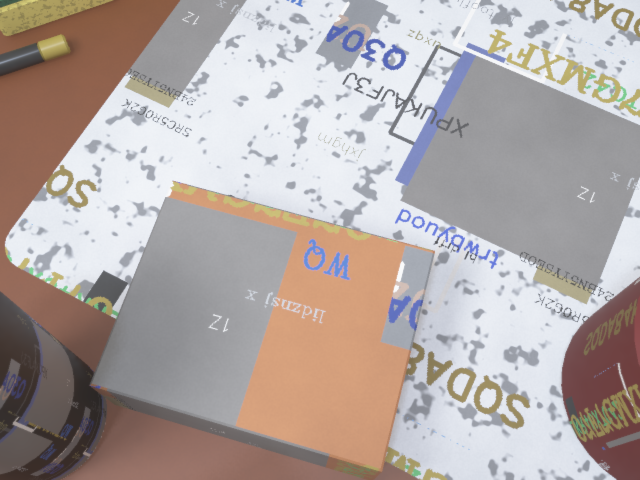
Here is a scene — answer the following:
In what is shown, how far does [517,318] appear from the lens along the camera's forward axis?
319 millimetres

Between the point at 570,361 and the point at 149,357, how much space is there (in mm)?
163

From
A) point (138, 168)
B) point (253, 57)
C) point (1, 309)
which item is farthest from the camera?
point (253, 57)

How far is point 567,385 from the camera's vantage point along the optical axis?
295 mm

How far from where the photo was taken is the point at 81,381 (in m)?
0.265

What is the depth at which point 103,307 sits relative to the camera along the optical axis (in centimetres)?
31.7

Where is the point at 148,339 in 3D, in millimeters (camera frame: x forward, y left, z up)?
(271, 62, -36)

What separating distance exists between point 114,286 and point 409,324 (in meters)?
0.130

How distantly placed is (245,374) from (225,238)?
2.10 inches

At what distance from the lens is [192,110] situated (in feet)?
1.163

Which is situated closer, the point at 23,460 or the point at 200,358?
the point at 23,460

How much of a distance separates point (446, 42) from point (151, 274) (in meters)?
0.192

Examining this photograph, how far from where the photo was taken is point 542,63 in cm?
36.9

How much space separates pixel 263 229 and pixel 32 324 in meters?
0.094

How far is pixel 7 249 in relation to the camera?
0.326 meters

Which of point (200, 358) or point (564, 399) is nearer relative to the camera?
point (200, 358)

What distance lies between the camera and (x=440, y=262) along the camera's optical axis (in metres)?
0.328

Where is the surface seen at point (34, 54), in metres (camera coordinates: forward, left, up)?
(0.355, 0.136, 0.088)

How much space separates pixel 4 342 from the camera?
0.194m

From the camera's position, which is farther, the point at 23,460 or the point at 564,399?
the point at 564,399

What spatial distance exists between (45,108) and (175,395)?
168 mm

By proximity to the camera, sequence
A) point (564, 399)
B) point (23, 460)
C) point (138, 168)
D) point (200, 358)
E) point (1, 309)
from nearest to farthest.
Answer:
1. point (1, 309)
2. point (23, 460)
3. point (200, 358)
4. point (564, 399)
5. point (138, 168)

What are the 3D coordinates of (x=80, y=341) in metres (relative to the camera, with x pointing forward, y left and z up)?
(0.312, 0.100, -0.042)
